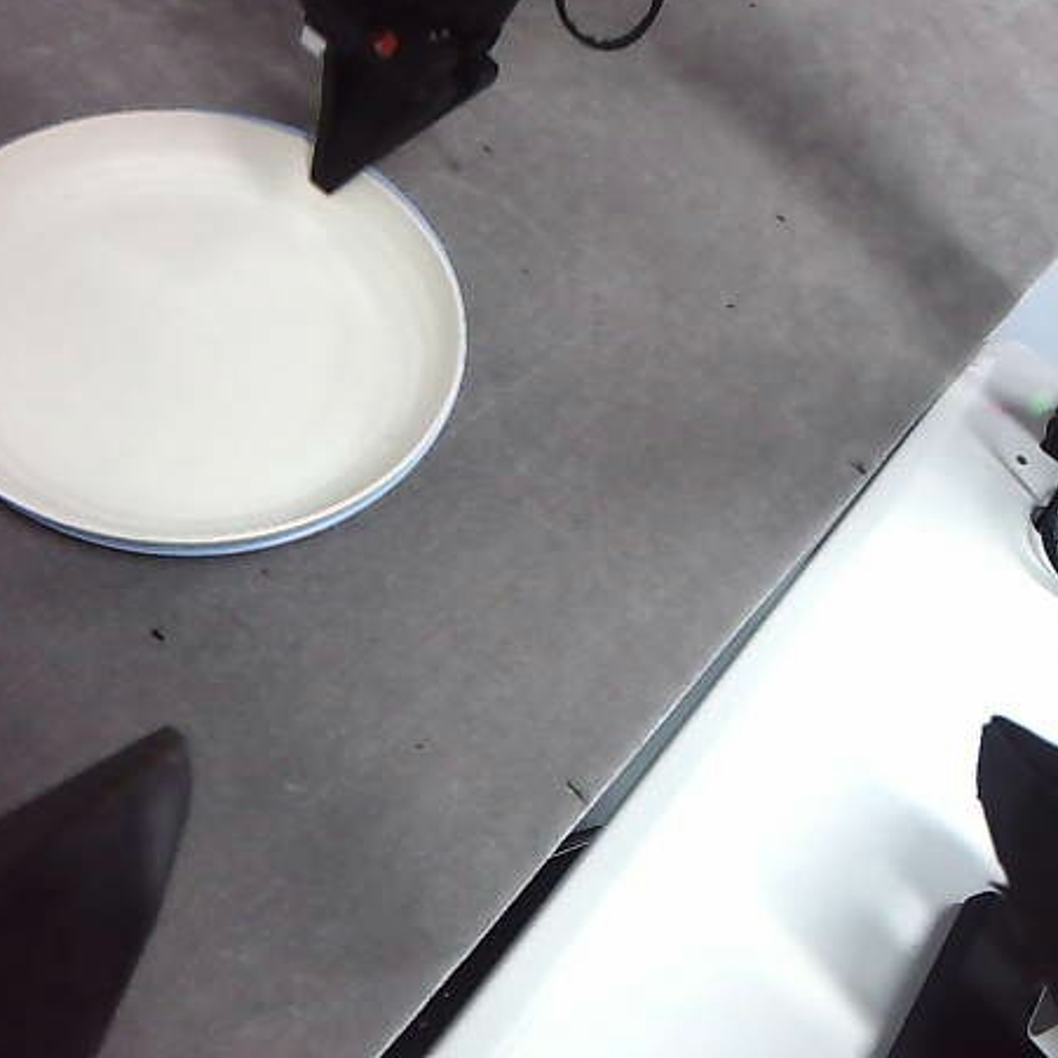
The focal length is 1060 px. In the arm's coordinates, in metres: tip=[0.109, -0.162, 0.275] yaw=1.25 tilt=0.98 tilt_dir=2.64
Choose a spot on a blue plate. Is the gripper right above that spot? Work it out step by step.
Blue plate: pixel (172, 543)
Spot straight below the gripper: (379, 1054)
Gap right in the image ≈ -0.092 m
Gap up in the image ≈ 0.157 m
Image right, in the arm's axes = (cos(yaw), sin(yaw)) = (cos(1.25), sin(1.25)) = (0.315, 0.949)
Image up, in the arm's axes = (-sin(yaw), cos(yaw)) = (-0.949, 0.315)
Move = gap right × image right + gap up × image up = -0.092 × (0.315, 0.949) + 0.157 × (-0.949, 0.315) = (-0.178, -0.038) m
Target = tip + move = (0.109, -0.162) + (-0.178, -0.038) = (-0.069, -0.200) m
Distance to move = √((-0.178)² + (-0.038)²) = 0.182 m
Lined up (within 0.02 m)? 0.182 ≥ 0.02, so no
